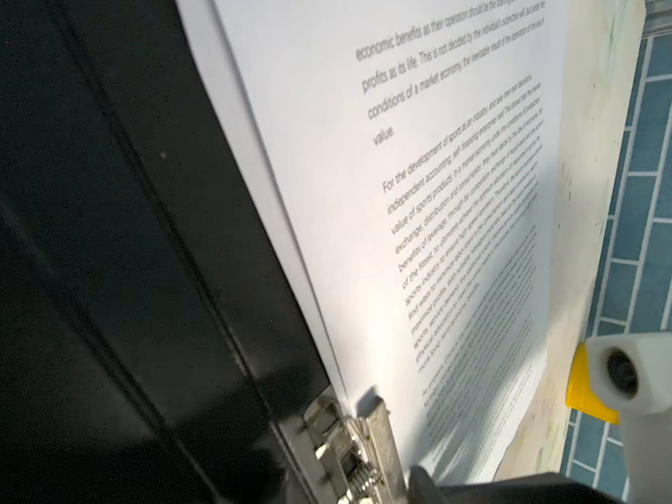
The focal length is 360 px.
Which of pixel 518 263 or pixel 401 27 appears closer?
pixel 401 27

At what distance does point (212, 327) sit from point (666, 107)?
28.02 inches

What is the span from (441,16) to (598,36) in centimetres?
25.5

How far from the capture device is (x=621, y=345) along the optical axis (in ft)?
0.446

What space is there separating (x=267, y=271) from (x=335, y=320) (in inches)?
1.09

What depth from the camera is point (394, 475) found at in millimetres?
128

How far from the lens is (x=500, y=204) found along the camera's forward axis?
17.8cm

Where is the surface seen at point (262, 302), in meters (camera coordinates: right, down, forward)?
(-0.016, 0.011, 0.080)

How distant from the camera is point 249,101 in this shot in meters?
0.073

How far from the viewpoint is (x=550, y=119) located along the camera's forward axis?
218 millimetres

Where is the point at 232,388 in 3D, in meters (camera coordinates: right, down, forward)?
(-0.022, 0.028, 0.076)

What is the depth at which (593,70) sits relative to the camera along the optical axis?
28.7cm

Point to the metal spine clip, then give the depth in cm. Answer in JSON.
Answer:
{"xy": [370, 453], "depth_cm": 11.5}

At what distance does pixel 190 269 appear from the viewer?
0.067 m

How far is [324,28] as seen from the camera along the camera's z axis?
0.083 metres

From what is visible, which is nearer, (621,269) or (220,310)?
(220,310)

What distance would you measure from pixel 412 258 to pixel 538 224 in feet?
0.512
